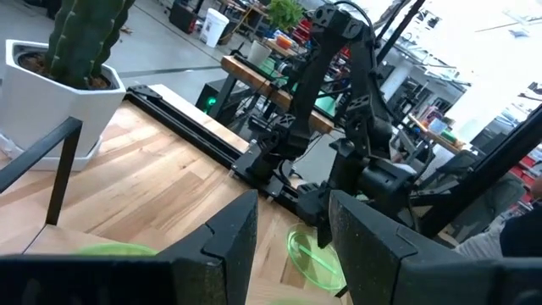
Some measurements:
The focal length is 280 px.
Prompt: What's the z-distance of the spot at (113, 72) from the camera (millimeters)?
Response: 431

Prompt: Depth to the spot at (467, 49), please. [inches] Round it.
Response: 161

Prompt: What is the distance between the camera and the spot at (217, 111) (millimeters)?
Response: 1741

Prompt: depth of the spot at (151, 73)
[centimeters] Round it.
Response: 300

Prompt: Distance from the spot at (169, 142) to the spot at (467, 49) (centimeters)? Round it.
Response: 495

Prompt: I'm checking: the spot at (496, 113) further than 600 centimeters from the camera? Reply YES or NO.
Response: NO

